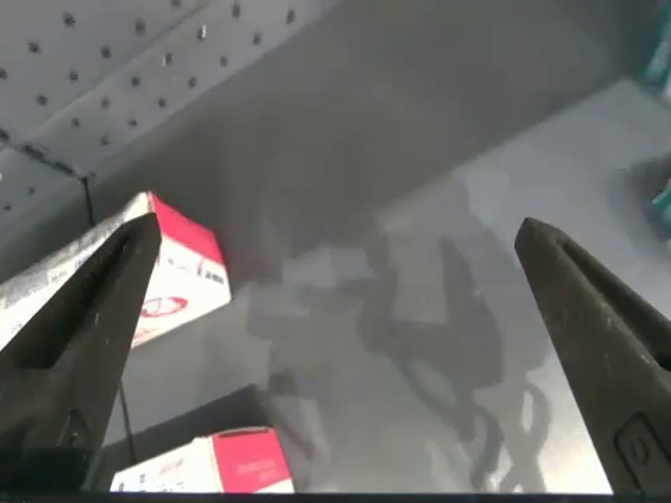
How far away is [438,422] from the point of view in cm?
19.5

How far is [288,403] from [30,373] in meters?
0.160

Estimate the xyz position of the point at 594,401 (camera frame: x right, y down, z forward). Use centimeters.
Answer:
(5.2, 3.1, 9.5)

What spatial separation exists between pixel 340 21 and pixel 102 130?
0.168 metres

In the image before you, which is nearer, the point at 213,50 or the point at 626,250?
the point at 626,250

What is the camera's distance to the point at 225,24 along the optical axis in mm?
264

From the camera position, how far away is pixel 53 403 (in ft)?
0.227

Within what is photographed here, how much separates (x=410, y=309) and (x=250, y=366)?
0.285 ft

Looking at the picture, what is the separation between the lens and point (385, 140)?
246 mm

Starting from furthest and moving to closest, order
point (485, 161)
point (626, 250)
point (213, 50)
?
point (213, 50) → point (485, 161) → point (626, 250)

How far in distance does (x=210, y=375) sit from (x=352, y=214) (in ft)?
0.377

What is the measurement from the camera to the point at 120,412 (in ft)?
0.829

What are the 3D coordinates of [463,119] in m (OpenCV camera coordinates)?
(0.064, -0.066, 0.235)

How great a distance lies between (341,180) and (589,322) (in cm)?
16.7

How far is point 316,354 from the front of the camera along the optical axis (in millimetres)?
223

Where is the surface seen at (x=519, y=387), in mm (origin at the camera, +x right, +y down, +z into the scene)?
(74, 56, 189)

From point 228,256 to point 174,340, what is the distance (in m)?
0.057

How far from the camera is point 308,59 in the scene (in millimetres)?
280

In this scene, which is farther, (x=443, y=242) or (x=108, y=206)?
(x=108, y=206)

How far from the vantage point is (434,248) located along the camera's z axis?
0.721 ft

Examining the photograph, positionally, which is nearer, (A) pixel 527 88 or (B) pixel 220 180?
(A) pixel 527 88

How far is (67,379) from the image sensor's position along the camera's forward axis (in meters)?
0.073

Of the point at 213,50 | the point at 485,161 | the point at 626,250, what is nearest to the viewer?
the point at 626,250
